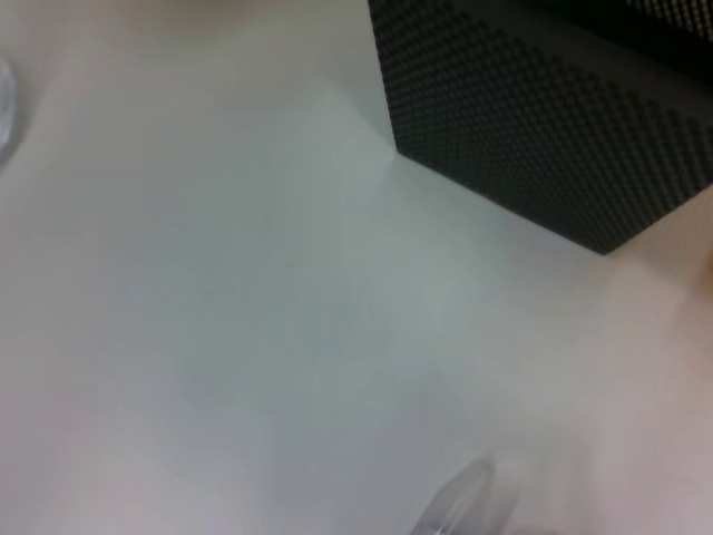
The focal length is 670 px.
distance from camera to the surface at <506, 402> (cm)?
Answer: ~19.6cm
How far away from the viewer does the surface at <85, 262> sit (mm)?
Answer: ~218mm
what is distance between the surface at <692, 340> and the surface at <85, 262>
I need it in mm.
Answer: ~185mm
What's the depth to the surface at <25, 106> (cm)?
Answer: ~23.0cm
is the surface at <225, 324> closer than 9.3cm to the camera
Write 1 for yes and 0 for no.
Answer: 0
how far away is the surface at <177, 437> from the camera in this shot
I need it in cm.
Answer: ~20.6cm
